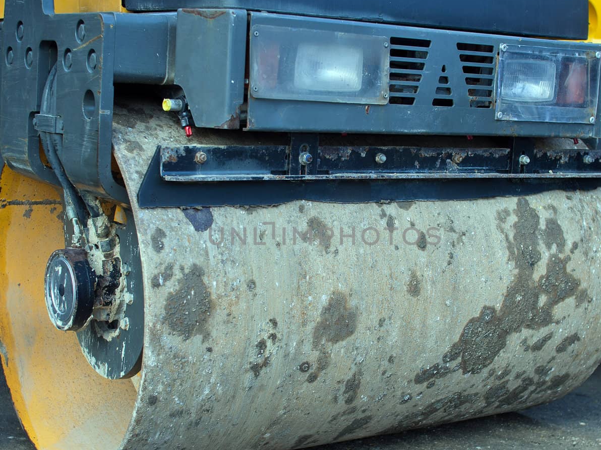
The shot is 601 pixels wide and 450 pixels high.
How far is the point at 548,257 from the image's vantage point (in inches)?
95.6

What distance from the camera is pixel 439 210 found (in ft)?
7.55

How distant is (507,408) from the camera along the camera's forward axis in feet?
8.77

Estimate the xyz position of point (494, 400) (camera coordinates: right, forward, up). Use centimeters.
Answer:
(55, 257, -50)

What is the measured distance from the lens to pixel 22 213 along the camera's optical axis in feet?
8.69

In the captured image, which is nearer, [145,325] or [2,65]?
[145,325]

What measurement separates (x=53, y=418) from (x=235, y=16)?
4.33 feet

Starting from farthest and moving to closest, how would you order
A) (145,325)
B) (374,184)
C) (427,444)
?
(427,444) → (374,184) → (145,325)

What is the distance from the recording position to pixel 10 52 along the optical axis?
2.38 metres

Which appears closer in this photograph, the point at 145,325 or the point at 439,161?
the point at 145,325

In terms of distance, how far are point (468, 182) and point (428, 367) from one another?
489 mm

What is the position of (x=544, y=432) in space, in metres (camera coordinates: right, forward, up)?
(0.77, 2.85, -0.66)

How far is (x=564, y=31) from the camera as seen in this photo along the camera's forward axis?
8.16 ft

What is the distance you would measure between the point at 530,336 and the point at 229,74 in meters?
1.13

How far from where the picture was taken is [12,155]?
7.78 ft

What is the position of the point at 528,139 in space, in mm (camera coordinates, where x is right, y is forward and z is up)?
(614, 2437, 230)

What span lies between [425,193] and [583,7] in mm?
746

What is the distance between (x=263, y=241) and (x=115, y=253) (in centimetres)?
43

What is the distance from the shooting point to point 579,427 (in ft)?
9.58

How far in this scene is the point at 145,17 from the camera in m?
1.99

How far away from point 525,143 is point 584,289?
0.44 metres

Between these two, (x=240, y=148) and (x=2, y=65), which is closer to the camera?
(x=240, y=148)

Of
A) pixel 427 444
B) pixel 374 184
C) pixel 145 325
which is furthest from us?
pixel 427 444
